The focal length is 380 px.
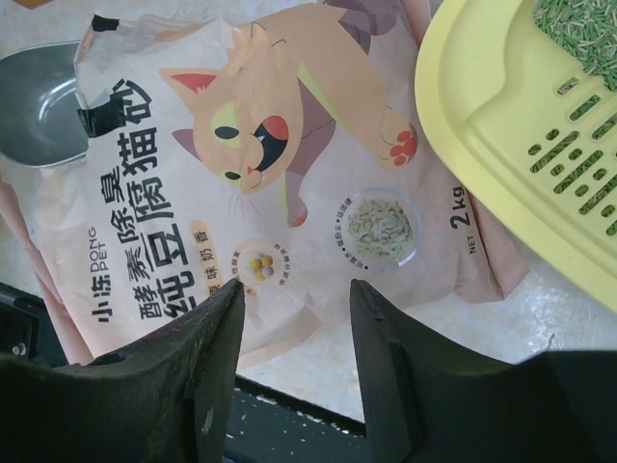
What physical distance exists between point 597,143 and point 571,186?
22 mm

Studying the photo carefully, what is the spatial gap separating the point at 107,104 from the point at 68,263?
0.118 meters

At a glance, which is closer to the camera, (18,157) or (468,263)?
(468,263)

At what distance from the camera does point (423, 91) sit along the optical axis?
191 millimetres

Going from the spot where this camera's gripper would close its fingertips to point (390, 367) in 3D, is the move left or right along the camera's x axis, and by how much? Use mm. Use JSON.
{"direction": "right", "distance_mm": 22}

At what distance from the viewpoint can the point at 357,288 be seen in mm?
133

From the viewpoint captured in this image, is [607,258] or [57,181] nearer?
[607,258]

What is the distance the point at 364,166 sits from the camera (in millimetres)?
224

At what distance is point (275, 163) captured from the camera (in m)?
0.225

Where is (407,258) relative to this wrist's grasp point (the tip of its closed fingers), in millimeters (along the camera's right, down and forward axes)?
(63, -6, 76)

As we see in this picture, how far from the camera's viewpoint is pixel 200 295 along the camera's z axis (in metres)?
0.242

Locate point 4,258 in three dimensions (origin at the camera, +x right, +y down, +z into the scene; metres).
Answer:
(-0.362, 0.028, 0.444)

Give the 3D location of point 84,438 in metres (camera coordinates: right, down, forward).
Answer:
(-0.027, 0.024, 0.045)

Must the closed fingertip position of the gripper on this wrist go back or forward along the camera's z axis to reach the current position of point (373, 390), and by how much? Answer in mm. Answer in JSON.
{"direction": "back", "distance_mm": 45}

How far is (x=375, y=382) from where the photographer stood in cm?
10.1

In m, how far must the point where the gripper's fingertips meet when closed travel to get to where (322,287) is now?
0.086

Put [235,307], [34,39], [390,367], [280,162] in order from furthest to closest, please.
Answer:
[34,39] > [280,162] > [235,307] > [390,367]

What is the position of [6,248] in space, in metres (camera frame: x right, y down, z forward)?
(-0.358, 0.016, 0.443)

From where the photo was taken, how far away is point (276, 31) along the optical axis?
21.4cm

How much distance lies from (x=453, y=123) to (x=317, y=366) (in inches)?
8.20

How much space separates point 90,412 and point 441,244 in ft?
0.673

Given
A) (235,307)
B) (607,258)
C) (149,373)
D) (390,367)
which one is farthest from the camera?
(607,258)

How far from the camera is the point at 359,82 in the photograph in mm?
217

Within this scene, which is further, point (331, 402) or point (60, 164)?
point (331, 402)

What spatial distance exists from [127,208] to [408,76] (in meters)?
0.190

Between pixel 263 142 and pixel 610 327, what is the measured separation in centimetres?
24.1

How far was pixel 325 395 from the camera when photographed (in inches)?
11.78
